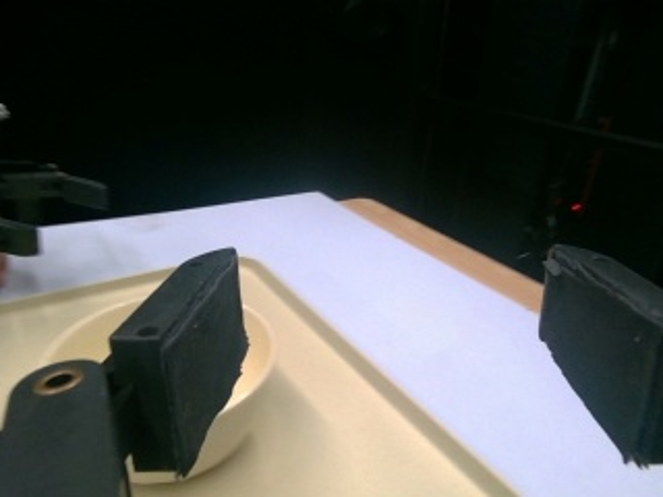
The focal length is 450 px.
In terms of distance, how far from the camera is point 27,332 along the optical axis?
0.36m

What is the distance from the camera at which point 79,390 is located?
61 millimetres

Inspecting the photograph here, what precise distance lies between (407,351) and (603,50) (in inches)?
77.12

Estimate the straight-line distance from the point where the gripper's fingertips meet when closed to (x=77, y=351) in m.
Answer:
0.24

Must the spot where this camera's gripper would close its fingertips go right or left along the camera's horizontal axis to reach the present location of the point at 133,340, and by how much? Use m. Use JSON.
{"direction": "left", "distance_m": 0.042}

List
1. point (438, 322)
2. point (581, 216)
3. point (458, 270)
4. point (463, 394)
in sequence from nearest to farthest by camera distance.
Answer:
point (463, 394) → point (438, 322) → point (458, 270) → point (581, 216)

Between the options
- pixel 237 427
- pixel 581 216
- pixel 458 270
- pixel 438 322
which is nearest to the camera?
pixel 237 427

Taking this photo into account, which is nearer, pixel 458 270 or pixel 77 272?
pixel 77 272

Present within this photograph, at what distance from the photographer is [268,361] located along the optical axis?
0.854ft

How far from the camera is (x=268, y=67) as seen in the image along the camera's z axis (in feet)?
4.03

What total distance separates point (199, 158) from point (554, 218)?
57.18 inches

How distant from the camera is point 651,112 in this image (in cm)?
163.4

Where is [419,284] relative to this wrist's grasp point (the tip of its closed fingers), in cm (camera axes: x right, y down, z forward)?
(8.0, 3.2, 36.8)

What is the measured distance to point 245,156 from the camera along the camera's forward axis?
1.28m

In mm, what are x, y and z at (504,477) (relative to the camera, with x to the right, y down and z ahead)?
(106, 140, 269)

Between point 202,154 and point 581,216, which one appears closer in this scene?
point 202,154

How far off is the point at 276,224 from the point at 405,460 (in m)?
0.38

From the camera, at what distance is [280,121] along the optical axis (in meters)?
1.31

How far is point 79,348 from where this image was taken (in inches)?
11.01

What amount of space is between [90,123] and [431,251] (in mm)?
835

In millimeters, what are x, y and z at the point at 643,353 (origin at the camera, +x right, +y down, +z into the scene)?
(48, 16, 67)

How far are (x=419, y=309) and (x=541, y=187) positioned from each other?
1494mm

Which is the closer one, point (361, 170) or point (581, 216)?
point (361, 170)

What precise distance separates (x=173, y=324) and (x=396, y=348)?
1.075ft

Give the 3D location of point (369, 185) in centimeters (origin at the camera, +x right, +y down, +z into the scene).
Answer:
(13.8, -22.5, 160.4)

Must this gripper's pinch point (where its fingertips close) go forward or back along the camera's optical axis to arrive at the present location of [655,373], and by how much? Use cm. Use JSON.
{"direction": "back", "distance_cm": 4.7}

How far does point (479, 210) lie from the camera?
1.63m
